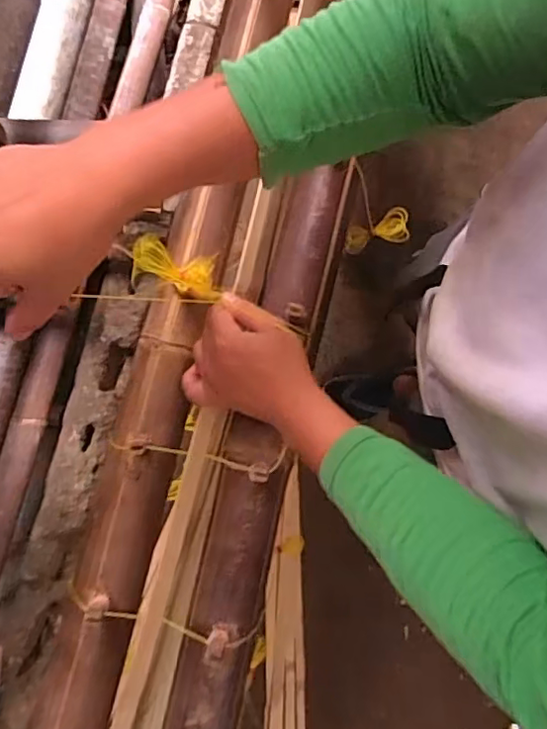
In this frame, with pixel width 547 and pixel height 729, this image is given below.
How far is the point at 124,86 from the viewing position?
1.194m

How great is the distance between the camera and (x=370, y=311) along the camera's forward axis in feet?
4.637

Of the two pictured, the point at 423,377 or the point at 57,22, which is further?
the point at 57,22

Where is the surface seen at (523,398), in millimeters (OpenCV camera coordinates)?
(154, 19, 350)

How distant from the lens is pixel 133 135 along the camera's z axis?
31.7 cm

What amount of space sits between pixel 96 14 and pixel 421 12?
1127 mm

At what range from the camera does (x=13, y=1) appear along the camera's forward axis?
1240 millimetres

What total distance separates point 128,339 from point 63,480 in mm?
293

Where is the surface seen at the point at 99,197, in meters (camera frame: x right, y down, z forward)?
(-0.097, -0.095, 0.314)

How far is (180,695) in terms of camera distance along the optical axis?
1.968 ft

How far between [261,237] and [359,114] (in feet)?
0.822

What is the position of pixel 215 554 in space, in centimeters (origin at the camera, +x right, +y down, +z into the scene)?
(-5.3, 17.2, 58.5)

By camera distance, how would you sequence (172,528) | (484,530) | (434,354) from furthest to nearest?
(172,528), (434,354), (484,530)

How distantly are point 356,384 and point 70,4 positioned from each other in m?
1.169

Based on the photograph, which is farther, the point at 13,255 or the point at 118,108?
the point at 118,108

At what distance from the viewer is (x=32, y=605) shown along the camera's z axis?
126.6cm

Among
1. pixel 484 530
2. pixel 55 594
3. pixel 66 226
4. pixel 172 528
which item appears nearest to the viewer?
pixel 66 226

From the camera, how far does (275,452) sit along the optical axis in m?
0.591

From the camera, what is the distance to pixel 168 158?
31.7cm

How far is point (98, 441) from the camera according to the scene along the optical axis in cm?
122.3

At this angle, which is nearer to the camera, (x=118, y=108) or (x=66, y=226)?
(x=66, y=226)

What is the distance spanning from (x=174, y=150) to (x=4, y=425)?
1009 millimetres

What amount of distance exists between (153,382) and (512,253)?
1.200 ft
